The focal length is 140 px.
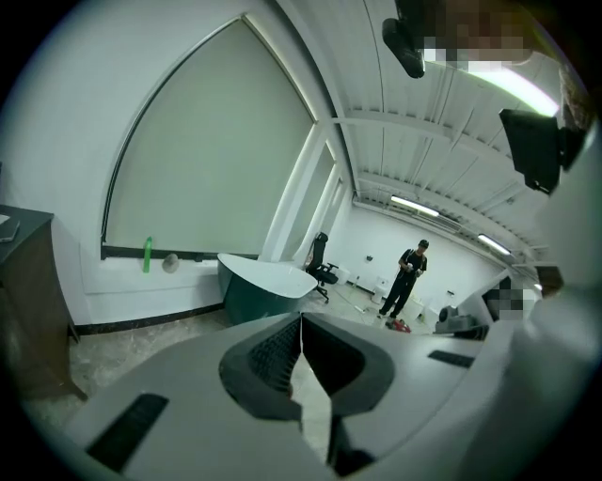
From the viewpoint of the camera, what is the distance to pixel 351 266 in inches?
170.84

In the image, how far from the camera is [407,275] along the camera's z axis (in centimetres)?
229.2

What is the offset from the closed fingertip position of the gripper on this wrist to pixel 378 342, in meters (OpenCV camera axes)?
(0.036, 0.002, -0.047)

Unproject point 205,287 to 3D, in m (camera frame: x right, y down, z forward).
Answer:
(-0.800, 0.393, 1.062)

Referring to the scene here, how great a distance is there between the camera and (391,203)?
12.091 feet

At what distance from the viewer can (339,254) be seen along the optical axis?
452.7 centimetres

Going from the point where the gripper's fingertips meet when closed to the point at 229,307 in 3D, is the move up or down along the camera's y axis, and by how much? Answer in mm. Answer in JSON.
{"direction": "down", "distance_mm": 428}

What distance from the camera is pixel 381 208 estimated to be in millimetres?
3881

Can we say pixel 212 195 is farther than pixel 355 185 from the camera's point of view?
No

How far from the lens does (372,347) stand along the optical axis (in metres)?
0.060

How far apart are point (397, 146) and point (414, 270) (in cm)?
221.7

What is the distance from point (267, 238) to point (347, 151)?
2.394 metres

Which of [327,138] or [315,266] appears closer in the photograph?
[327,138]

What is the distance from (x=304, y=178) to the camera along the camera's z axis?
1.739 m

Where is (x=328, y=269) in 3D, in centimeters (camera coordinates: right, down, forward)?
(58.7, 53.8, 276.3)

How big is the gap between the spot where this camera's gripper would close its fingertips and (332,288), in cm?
350.6

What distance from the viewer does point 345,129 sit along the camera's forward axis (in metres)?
1.767

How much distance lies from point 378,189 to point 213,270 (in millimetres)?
3988

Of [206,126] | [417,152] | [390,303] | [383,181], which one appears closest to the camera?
[206,126]

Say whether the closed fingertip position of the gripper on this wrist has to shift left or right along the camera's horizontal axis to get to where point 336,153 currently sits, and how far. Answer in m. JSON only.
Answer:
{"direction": "right", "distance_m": 0.667}

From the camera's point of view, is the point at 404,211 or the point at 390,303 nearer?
the point at 390,303

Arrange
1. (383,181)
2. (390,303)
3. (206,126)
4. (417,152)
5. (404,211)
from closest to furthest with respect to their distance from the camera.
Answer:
(206,126), (417,152), (390,303), (383,181), (404,211)

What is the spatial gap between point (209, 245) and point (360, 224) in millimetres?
4245

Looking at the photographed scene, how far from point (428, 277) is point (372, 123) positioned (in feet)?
13.859

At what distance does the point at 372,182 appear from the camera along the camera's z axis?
3017 mm

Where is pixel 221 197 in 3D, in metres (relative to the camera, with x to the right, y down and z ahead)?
(-0.661, -0.380, 1.100)

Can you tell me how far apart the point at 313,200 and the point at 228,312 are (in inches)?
82.44
